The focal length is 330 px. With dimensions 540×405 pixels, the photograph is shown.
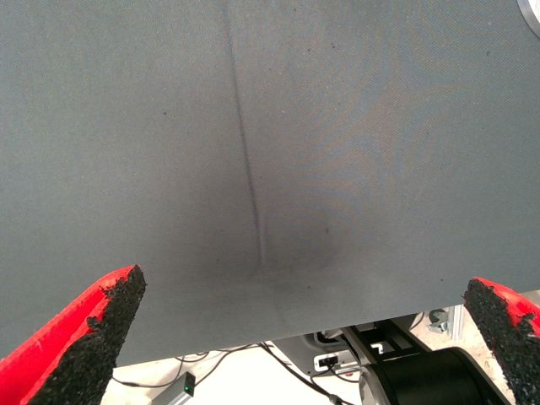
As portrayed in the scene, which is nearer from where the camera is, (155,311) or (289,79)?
(289,79)

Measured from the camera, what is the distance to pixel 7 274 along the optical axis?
0.207 metres

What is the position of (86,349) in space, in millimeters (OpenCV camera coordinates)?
(-39, 30, 67)

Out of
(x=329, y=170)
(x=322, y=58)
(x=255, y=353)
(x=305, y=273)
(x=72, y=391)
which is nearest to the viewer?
(x=72, y=391)

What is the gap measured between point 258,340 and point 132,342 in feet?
0.299

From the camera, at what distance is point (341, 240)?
0.231m

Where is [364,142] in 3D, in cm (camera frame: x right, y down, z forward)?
(5.8, -4.1, 21.1)

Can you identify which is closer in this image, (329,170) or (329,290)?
(329,170)

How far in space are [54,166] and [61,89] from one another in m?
0.044

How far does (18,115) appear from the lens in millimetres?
180

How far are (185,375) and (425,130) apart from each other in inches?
54.42

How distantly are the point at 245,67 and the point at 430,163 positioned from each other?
138mm

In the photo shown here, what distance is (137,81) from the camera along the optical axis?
0.599 feet

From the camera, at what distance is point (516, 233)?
24.9cm

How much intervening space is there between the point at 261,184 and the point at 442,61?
137mm

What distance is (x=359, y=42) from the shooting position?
19.2cm

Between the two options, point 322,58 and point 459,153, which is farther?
point 459,153

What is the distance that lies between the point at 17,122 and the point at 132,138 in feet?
0.202

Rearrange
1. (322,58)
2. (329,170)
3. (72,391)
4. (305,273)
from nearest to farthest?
1. (72,391)
2. (322,58)
3. (329,170)
4. (305,273)

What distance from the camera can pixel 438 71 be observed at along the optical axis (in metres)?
0.204

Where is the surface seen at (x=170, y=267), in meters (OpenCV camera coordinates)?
(-0.070, 0.042, 0.220)

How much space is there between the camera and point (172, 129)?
0.193 metres

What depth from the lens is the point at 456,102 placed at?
0.695 ft
